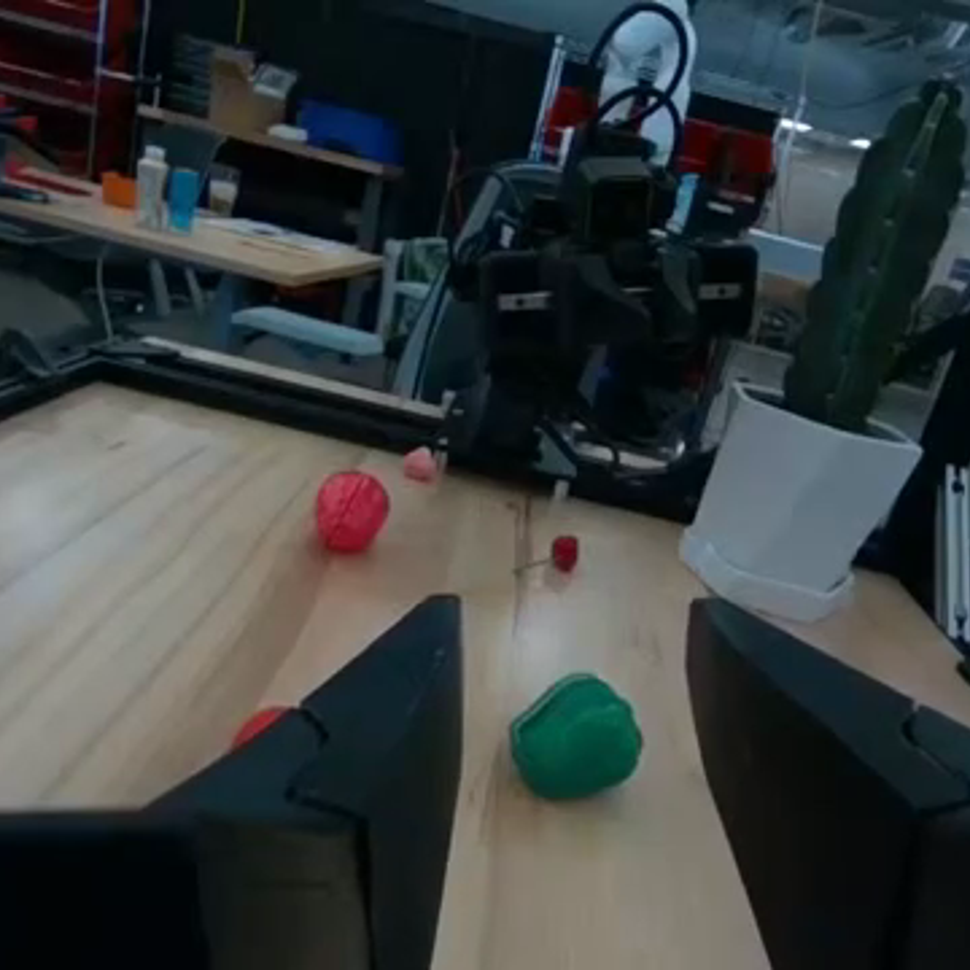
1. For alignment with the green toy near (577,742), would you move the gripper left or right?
right
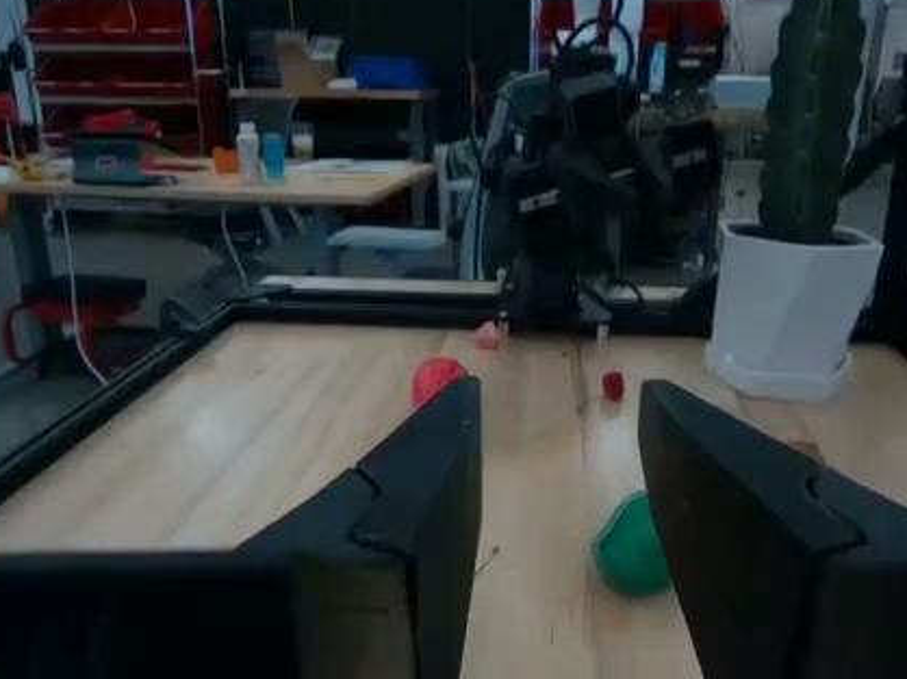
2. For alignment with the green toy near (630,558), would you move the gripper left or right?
right
